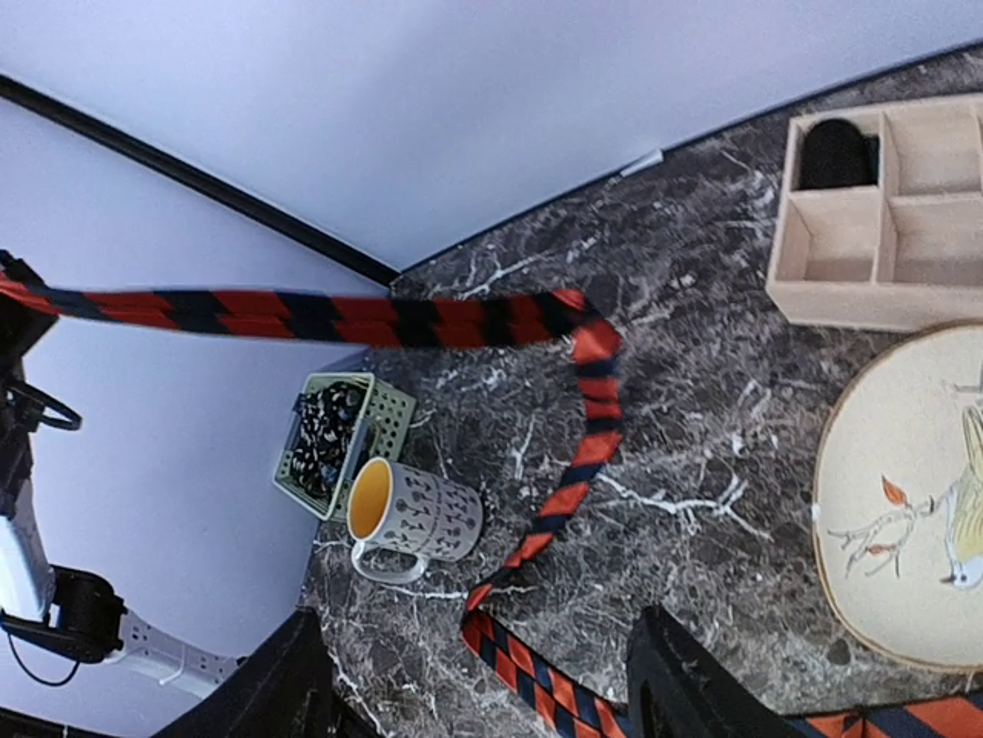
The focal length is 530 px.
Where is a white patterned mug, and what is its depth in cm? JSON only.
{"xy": [418, 514], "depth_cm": 48.8}
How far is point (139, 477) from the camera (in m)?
0.738
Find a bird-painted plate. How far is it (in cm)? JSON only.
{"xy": [899, 468], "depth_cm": 24.3}
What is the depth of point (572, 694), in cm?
36.7
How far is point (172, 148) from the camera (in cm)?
77.0
